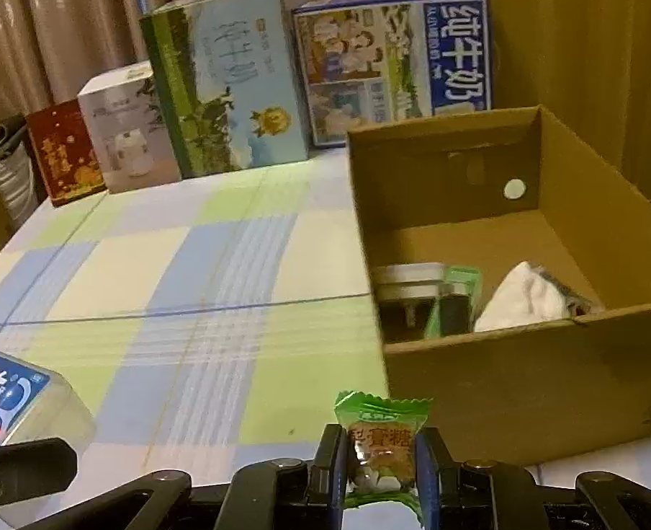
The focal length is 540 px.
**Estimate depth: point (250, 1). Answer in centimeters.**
66.3 cm.

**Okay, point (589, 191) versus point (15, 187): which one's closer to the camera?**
Point (589, 191).

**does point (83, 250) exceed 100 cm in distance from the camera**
No.

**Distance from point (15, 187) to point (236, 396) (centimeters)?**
150.9 cm.

